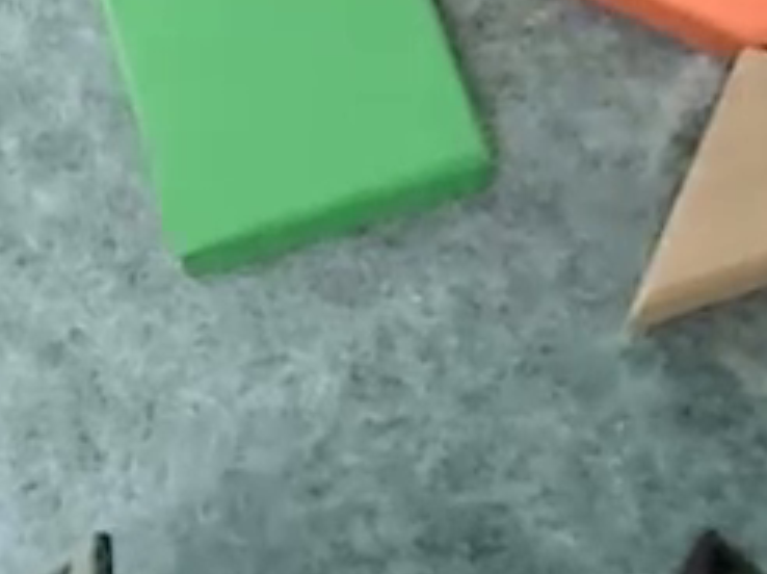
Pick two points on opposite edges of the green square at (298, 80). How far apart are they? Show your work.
Actual size ≈ 3.3 cm
Endpoints: (138, 130), (451, 34)
Apparent size = √((451 − 138)² + (130 − 34)²) = 327 px
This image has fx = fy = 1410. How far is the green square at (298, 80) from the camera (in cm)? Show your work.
Depth = focal length × actual size ÷ apparent size = 1410 × 3.3 ÷ 327 = 14.2 cm
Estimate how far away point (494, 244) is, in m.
0.144
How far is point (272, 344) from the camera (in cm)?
14.4
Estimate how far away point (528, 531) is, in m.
0.138
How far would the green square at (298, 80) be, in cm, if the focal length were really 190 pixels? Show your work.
Depth = focal length × actual size ÷ apparent size = 190 × 3.3 ÷ 327 = 1.9 cm
